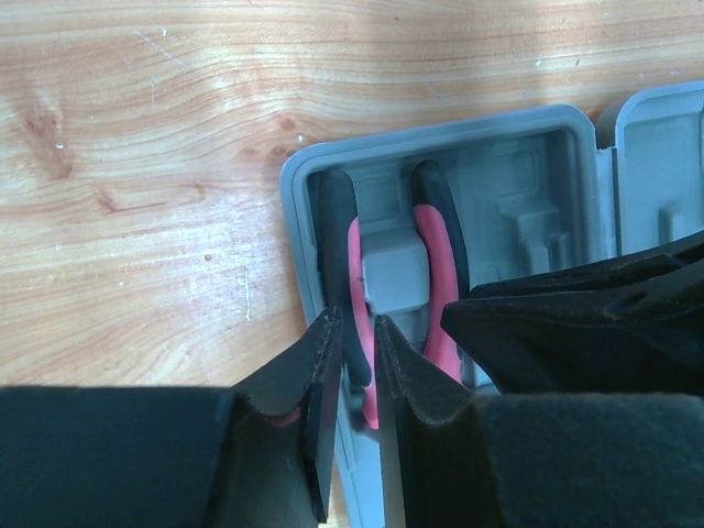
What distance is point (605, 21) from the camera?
18.0cm

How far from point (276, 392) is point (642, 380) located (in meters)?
0.08

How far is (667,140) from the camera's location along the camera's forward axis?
0.610ft

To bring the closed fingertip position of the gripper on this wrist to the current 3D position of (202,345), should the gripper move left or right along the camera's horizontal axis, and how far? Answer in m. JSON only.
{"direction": "left", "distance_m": 0.067}

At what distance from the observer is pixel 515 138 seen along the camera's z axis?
0.18m

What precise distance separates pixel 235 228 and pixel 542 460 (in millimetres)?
163

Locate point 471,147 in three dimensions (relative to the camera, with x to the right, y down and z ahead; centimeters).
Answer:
(4.6, -4.9, 17.6)

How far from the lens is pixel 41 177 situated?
16.5cm

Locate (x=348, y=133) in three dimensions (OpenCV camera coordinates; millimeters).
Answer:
(-4, -55, 176)

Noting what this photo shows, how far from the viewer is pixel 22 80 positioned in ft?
0.52

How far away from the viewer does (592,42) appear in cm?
18.1

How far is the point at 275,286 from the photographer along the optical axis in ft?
0.60

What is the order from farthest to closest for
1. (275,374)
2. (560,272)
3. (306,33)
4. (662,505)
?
(306,33) > (560,272) > (275,374) > (662,505)

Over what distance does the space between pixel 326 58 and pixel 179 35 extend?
56 mm

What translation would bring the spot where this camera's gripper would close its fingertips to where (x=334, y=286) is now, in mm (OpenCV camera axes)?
(-8, -12, 7)

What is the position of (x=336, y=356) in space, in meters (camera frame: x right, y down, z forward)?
(-0.006, 0.025, 0.121)

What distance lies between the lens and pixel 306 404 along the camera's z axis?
0.07 meters

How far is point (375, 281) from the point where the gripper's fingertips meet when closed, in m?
0.02

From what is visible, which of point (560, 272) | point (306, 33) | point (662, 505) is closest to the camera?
point (662, 505)

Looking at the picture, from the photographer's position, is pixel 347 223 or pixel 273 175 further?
pixel 273 175

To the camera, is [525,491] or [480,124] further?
[480,124]

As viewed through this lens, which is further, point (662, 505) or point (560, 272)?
point (560, 272)

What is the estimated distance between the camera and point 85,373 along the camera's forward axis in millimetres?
181

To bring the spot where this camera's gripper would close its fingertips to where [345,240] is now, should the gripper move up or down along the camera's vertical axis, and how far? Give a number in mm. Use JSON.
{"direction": "up", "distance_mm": 28}

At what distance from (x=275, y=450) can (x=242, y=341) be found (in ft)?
0.47

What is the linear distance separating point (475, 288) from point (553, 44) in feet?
0.36

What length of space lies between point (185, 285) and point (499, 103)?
0.15 metres
